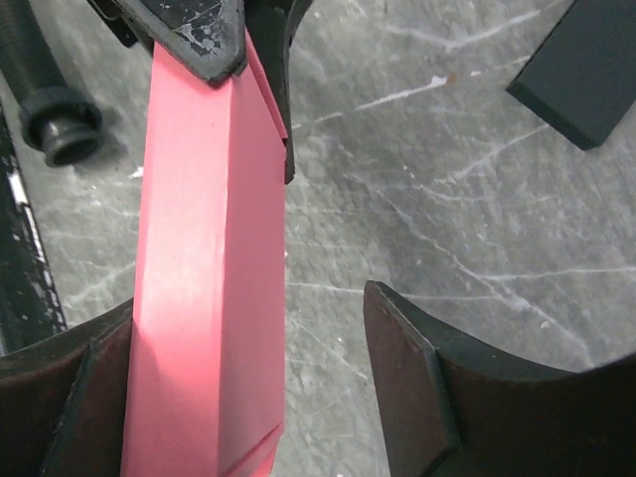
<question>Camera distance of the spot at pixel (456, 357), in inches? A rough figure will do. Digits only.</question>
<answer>3</answer>
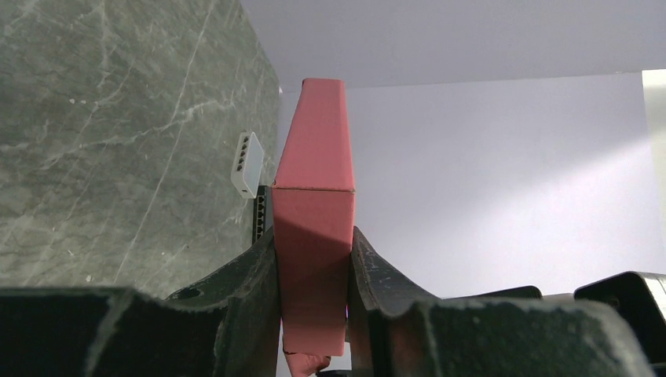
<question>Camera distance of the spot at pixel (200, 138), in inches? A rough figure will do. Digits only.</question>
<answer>18</answer>
